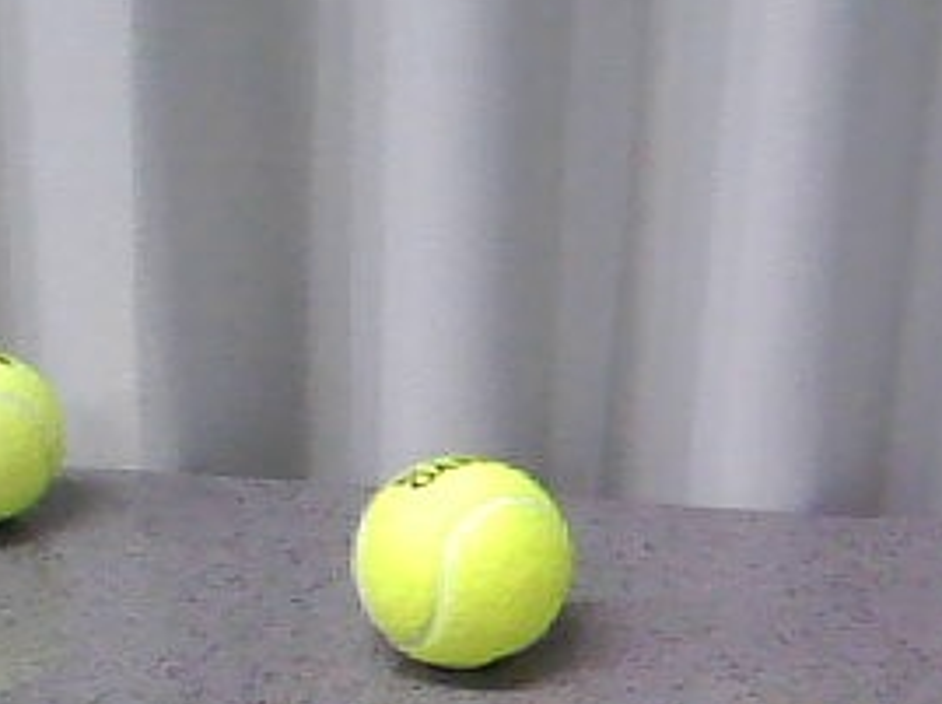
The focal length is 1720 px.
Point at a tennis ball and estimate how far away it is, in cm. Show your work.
Location: (463, 562)
Endpoints: (355, 562), (572, 562)
Span in pixels = 572 − 355 = 217 px
Real span ≈ 6.7 cm
Depth = focal length × real span / span in pixels = 1720 × 6.7 / 217 = 53.1 cm
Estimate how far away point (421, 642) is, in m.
0.53
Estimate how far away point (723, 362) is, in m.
0.69
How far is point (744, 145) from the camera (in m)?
0.66
